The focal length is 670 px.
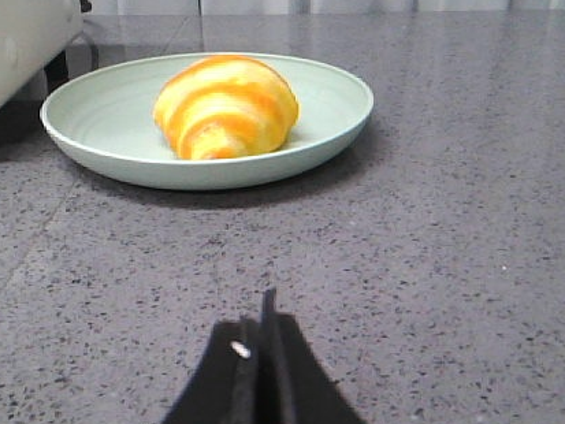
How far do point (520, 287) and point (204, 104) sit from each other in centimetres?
17.9

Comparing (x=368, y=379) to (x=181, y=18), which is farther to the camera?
(x=181, y=18)

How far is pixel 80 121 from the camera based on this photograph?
41.1 cm

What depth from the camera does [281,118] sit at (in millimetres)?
377

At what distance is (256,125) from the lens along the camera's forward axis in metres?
0.36

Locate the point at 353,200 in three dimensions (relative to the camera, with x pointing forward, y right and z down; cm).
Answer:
(34.5, 3.6, -0.6)

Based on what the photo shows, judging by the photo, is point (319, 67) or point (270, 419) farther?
point (319, 67)

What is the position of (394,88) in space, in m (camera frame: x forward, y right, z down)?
(0.504, 0.083, -0.092)

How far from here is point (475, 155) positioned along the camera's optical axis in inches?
15.50

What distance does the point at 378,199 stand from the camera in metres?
0.34

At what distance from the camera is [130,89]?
0.46 m

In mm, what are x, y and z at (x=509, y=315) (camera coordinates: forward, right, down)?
(263, 85, 39)

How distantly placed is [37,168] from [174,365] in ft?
0.63

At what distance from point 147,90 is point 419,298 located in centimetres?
27.1

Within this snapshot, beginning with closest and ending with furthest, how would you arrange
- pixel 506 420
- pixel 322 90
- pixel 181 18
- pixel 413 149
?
pixel 506 420 < pixel 413 149 < pixel 322 90 < pixel 181 18

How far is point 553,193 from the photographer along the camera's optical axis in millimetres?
352

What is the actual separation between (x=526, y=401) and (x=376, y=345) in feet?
0.17

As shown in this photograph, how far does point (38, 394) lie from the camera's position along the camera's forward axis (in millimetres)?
222

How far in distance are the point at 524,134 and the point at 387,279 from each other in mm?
189

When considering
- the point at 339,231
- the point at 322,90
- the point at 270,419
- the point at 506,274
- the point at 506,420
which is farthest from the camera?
the point at 322,90

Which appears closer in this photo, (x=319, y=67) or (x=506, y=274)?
(x=506, y=274)

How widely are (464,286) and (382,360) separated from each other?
0.06 meters

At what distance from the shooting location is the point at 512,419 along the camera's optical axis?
0.22 metres
